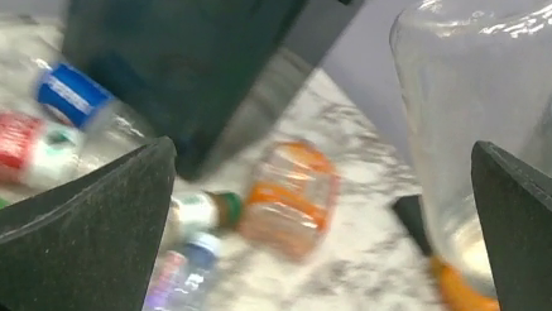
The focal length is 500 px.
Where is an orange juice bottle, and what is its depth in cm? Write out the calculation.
Location: (294, 187)
Opposite edges: (253, 180), (331, 214)
Size in the image = sqrt((331 - 253)^2 + (214 - 180)^2) = 85 px
Actual size ≈ 10.2 cm
Distance = focal length * actual size / size in the image = 500 * 10.2 / 85 = 60.0 cm
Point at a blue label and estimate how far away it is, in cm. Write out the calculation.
Location: (67, 92)
Opposite edges: (44, 76), (96, 113)
Size in the image = sqrt((96 - 44)^2 + (113 - 76)^2) = 64 px
Actual size ≈ 7.5 cm
Distance = focal length * actual size / size in the image = 500 * 7.5 / 64 = 58.6 cm
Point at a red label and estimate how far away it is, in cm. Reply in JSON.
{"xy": [8, 143], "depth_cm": 46.7}
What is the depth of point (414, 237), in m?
0.762
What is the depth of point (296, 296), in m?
0.569
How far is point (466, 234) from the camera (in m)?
0.201
